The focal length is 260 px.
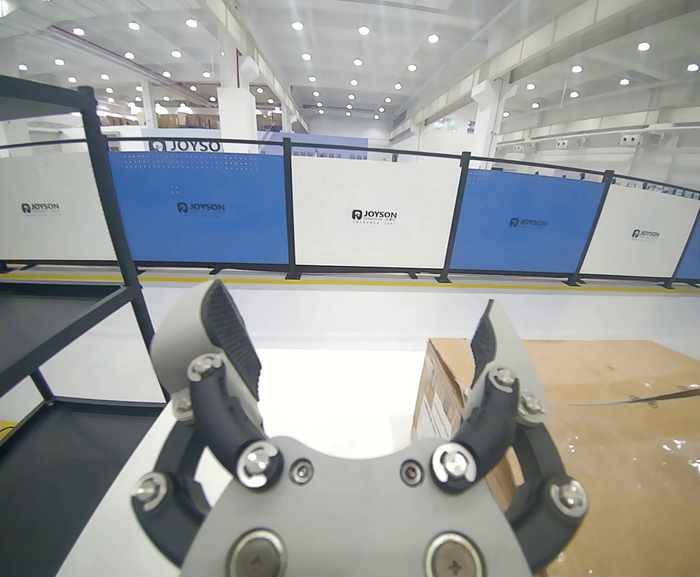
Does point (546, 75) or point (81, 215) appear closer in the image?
point (81, 215)

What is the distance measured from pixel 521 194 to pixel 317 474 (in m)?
2.79

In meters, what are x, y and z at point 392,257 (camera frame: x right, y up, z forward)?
(0.343, 0.302, 2.488)

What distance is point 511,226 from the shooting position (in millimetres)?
2387

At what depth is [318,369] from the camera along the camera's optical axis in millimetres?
485

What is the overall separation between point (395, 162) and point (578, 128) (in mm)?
4824

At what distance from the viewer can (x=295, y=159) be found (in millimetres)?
2065

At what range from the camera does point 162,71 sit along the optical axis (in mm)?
4530

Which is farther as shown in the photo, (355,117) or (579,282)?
(355,117)

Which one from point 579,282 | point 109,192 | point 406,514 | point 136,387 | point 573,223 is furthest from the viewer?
point 579,282

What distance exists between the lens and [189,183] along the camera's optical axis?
205.7 cm

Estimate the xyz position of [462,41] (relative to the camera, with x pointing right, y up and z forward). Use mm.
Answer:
(1966, 4630, 4573)

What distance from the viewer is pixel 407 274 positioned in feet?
8.71

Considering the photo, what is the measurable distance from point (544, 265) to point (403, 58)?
203.73 inches

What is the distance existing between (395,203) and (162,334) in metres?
2.35

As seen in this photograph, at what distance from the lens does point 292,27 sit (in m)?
4.39

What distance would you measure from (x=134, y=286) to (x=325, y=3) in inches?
226.67

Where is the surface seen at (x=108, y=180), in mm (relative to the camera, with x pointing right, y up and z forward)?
(-437, 192, 432)

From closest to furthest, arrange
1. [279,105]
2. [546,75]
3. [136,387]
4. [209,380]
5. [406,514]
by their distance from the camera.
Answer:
1. [406,514]
2. [209,380]
3. [136,387]
4. [546,75]
5. [279,105]

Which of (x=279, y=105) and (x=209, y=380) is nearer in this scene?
(x=209, y=380)

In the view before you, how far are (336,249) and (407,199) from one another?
0.77 m

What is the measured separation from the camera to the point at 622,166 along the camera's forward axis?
3.96 meters

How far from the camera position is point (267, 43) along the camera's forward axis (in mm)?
4717
